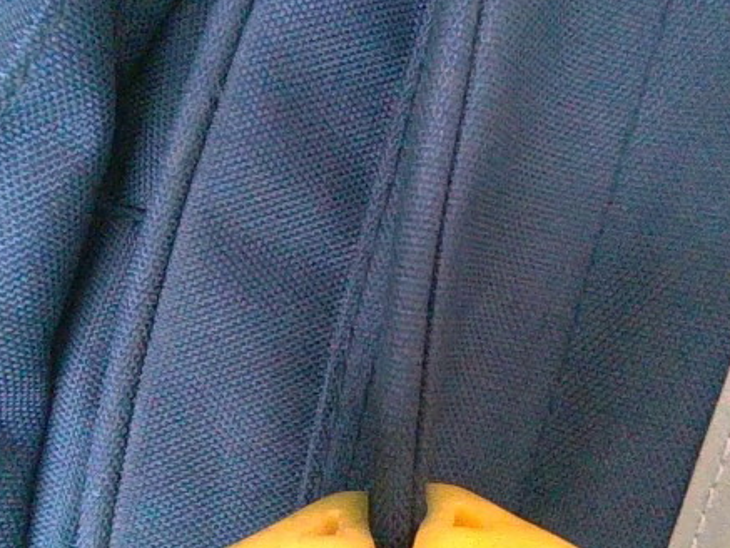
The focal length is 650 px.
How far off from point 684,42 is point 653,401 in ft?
0.195

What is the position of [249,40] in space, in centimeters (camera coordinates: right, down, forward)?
(-1.7, -3.5, 9.9)

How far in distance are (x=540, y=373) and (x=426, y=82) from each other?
51mm

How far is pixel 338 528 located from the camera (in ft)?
0.261

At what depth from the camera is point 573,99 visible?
0.104 metres

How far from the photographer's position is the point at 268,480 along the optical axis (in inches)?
4.05

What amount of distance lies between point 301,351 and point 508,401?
3.5cm

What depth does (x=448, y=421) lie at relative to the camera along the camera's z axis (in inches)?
4.11

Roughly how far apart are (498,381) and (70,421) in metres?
0.071

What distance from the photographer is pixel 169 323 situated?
0.101m

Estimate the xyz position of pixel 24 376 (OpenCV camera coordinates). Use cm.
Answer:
(-5.6, 1.7, 10.7)

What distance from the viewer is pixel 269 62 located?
3.88 inches

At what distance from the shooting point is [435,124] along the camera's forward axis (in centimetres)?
8.8

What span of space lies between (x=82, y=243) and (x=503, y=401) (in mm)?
74

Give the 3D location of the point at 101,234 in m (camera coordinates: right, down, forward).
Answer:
(-0.045, -0.007, 0.112)

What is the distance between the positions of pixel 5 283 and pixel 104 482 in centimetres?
3.5

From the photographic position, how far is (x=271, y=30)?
0.098m

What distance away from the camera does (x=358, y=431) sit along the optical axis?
98mm
